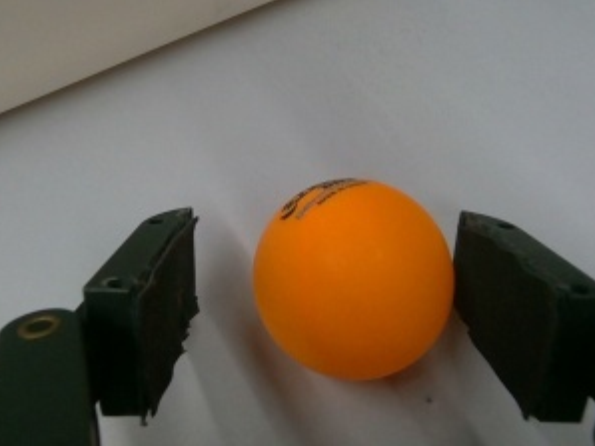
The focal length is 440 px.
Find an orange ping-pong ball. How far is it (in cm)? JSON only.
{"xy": [352, 277], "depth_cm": 7.4}
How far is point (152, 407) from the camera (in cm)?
6.8
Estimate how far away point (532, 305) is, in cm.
6.7
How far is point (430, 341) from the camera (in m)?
0.08
